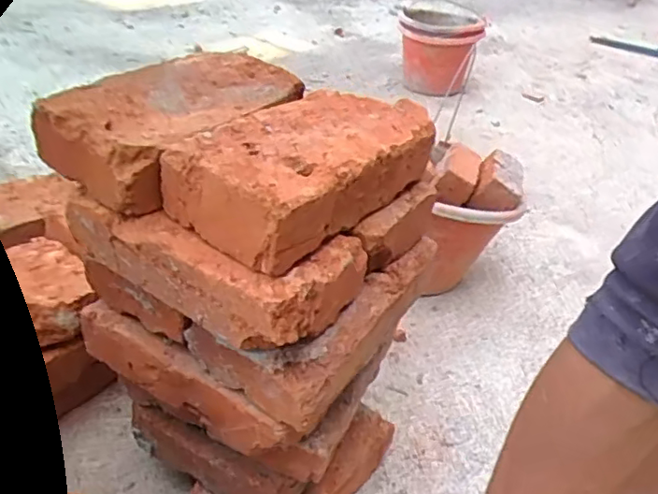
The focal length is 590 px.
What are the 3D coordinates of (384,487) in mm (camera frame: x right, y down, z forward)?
(56, 242, 595)

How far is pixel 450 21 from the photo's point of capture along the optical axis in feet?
4.733

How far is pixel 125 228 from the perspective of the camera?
1.280 feet

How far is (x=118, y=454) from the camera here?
588 mm

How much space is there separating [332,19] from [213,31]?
0.406 meters

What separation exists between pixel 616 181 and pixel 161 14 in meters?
1.268

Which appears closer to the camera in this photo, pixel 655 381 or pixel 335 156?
pixel 655 381

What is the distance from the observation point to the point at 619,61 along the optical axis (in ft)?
6.286

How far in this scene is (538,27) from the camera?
2.206 metres

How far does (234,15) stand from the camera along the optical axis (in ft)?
6.107

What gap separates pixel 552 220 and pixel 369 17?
121.5 cm

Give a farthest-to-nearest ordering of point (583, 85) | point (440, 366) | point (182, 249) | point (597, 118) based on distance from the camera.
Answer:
point (583, 85)
point (597, 118)
point (440, 366)
point (182, 249)

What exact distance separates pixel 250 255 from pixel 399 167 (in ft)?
0.454

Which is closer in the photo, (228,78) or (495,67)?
(228,78)

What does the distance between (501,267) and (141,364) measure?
645 millimetres

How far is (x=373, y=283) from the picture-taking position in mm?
445

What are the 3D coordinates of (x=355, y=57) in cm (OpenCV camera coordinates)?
(7.7, -54.9, 171.5)

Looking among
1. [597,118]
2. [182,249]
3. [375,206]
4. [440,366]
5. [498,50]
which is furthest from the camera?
[498,50]

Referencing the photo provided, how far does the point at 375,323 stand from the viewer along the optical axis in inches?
16.65

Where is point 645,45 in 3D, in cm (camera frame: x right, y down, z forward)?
(116.1, -73.9, 217.1)

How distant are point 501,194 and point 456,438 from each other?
1.010ft

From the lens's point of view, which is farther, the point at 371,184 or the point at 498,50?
the point at 498,50

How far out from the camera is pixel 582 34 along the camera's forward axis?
2.161 m
